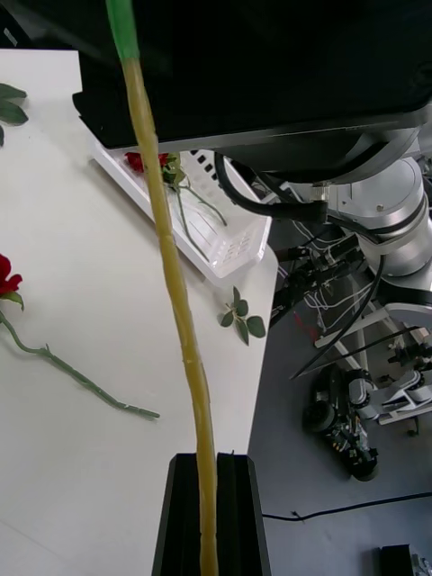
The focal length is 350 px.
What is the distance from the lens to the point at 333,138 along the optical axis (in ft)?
0.380

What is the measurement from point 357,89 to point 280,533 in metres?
1.887

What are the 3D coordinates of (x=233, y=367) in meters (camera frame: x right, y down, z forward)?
(0.035, 0.142, 0.632)

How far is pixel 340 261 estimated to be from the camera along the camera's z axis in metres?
1.020

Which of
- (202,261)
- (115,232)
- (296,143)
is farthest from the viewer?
(202,261)

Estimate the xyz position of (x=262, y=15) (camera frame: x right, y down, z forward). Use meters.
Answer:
(0.012, -0.065, 0.084)

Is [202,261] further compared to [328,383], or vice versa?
[328,383]

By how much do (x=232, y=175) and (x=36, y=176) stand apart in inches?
17.58

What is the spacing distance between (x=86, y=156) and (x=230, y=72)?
595 mm

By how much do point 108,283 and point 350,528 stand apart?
2.195 m

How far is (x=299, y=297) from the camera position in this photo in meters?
1.075

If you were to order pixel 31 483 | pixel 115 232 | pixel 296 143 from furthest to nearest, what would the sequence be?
pixel 115 232 > pixel 31 483 > pixel 296 143

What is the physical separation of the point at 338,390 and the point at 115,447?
219.4 centimetres

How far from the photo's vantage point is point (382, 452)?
2.783 m

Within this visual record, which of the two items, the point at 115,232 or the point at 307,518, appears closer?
the point at 115,232

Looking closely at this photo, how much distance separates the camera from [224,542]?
80mm

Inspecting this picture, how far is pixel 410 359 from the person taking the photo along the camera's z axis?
2.023 metres

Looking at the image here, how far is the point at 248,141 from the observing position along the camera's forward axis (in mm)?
104

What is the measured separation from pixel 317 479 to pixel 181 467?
220.0 centimetres

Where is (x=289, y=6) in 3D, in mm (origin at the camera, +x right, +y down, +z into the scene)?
(18, -66, 81)

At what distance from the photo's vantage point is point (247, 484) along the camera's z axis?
93mm

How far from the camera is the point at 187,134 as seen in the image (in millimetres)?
101

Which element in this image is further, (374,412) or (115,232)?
(374,412)
